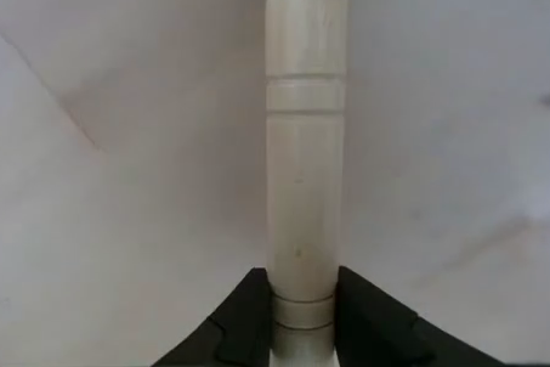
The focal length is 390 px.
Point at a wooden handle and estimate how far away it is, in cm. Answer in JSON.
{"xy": [305, 12], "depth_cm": 7.5}
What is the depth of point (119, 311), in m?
0.124
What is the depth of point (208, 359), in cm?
6.0
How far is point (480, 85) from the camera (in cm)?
10.2
